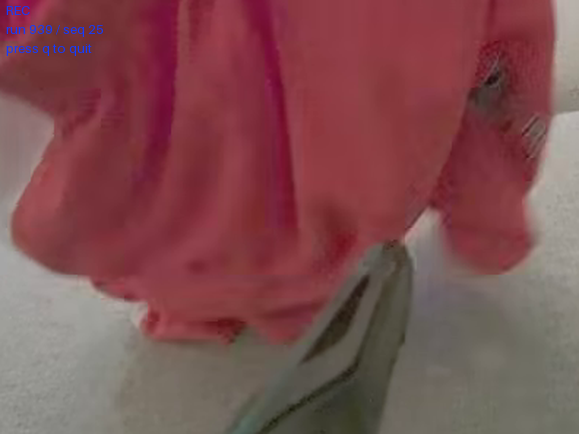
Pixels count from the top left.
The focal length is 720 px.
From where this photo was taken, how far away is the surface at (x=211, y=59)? 201 mm
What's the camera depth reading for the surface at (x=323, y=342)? 93 mm
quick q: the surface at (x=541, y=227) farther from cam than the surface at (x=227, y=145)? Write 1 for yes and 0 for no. 1
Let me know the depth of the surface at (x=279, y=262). 237 mm
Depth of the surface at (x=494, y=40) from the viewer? 196 mm
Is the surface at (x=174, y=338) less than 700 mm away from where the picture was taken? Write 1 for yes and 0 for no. 1
